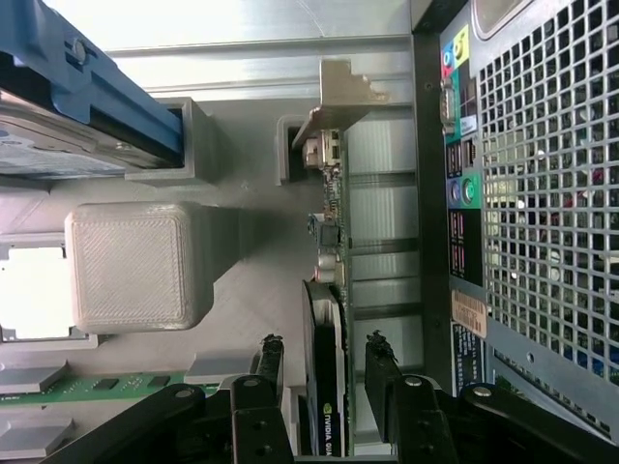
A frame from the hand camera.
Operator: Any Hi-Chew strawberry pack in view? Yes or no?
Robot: No.
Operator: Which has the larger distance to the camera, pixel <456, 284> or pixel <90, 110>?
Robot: Pixel <456, 284>.
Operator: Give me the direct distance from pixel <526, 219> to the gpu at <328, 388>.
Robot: 3.9 inches.
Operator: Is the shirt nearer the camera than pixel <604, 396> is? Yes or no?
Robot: I can't see the shirt here.
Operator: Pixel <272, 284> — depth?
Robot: 8.8 inches.
